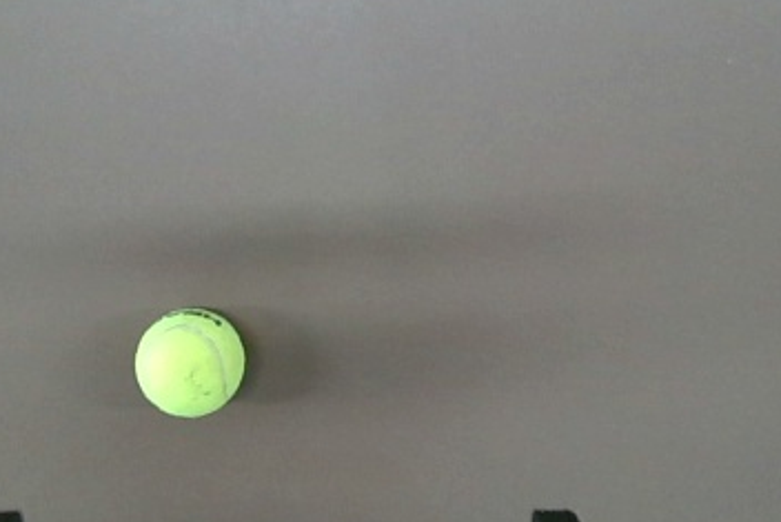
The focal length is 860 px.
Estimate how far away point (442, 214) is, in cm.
54.8
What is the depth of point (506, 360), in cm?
56.7
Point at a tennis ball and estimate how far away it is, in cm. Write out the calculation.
Pixel: (191, 349)
Edge pixels: (136, 363), (245, 363)
Size in pixels = 245 - 136 = 109 px
Real size ≈ 6.4 cm
Distance = focal length × real size / size in pixels = 860 × 6.4 / 109 = 50.5 cm
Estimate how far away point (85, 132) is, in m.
0.535
